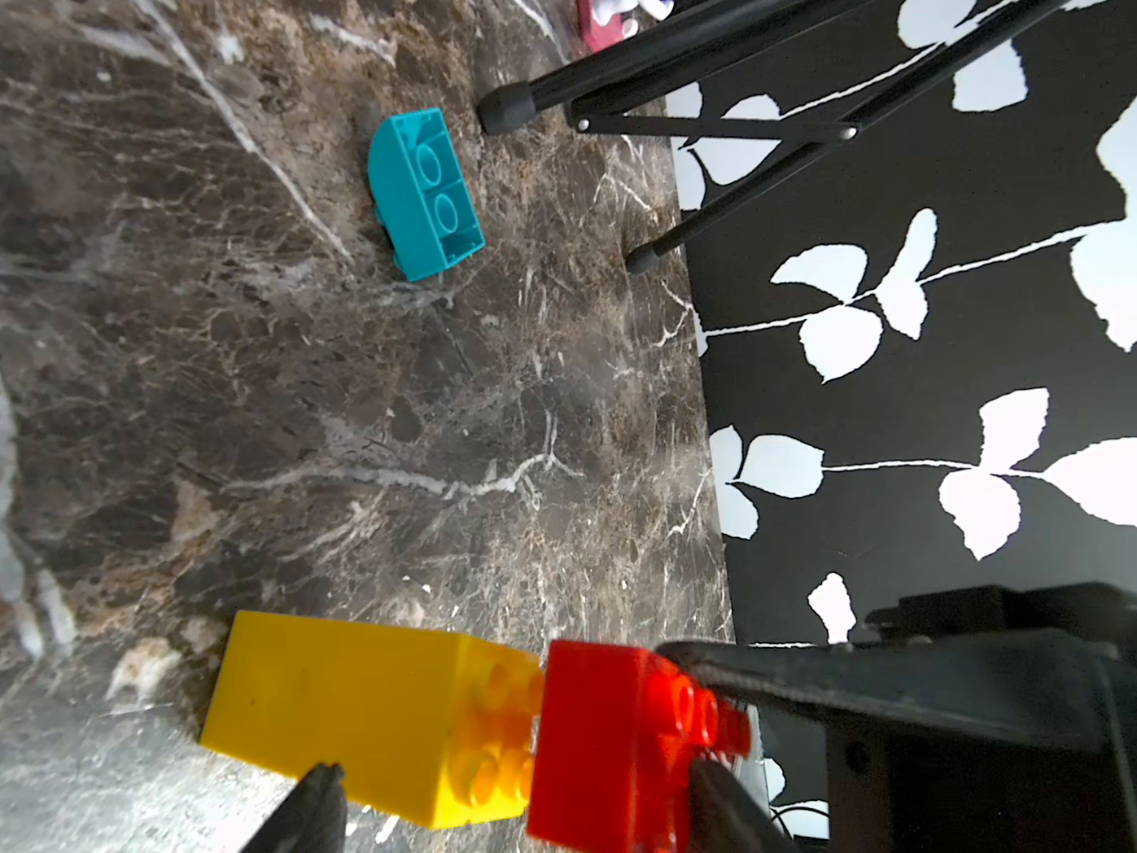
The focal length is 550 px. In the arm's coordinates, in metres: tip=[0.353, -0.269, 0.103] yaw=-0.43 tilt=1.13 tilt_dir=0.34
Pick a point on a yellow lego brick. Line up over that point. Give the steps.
Yellow lego brick: pixel (413, 706)
Where the gripper would land: (506, 783)
Error right in the picture ≈ -0.002 m
Error up in the picture ≈ 0.010 m
Picture right, in the arm's axes = (cos(yaw), sin(yaw)) = (cos(-0.43), sin(-0.43)) = (0.909, -0.417)
Picture up, in the arm's axes = (-sin(yaw), cos(yaw)) = (0.417, 0.909)
Move = error right × picture right + error up × picture up = -0.002 × (0.909, -0.417) + 0.010 × (0.417, 0.909) = (0.002, 0.010) m
New position = tip + move = (0.353, -0.269) + (0.002, 0.010) = (0.355, -0.259) m
Length of the move = √(0.002² + 0.010²) = 0.010 m
Lined up before the move (within 0.02 m)? 0.010 < 0.02, so yes
